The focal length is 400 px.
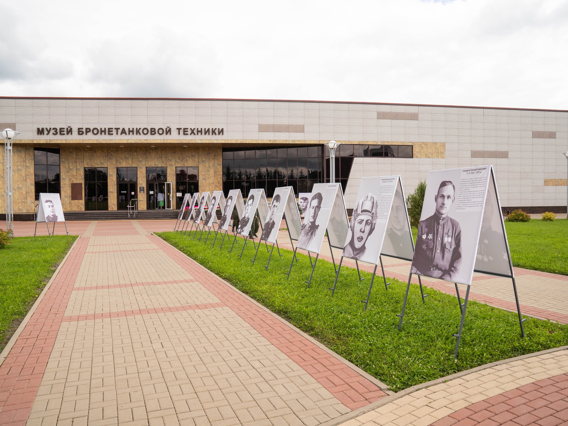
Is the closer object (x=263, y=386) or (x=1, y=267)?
(x=263, y=386)

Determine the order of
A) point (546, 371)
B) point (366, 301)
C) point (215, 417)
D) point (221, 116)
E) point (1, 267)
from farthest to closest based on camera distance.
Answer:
point (221, 116)
point (1, 267)
point (366, 301)
point (546, 371)
point (215, 417)

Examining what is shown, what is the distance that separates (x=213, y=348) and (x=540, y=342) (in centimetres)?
402

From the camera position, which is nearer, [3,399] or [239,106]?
[3,399]

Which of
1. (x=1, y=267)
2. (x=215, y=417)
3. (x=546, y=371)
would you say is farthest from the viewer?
(x=1, y=267)

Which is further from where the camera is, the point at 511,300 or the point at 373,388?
the point at 511,300

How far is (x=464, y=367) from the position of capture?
432 cm

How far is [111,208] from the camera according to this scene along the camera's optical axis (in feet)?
115

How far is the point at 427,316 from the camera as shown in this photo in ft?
19.2

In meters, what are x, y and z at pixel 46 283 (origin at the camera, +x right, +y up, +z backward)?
(-5.21, -1.54, -8.83)

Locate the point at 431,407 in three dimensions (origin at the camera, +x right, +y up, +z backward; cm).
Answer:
(130, -171, -350)

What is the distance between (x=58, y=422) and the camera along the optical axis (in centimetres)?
337

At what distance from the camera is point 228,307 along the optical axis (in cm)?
684

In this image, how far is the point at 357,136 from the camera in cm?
3433

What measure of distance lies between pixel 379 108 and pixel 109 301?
3134cm

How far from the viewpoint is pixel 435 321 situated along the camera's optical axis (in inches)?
221

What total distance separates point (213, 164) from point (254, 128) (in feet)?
17.7

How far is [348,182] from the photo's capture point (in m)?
34.6

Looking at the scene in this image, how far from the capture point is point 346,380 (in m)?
4.06

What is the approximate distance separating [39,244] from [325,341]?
1370 centimetres

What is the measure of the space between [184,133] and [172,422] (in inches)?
1232

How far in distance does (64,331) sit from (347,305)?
4210 millimetres

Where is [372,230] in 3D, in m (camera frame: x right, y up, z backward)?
(1.45, -0.29, -6.57)
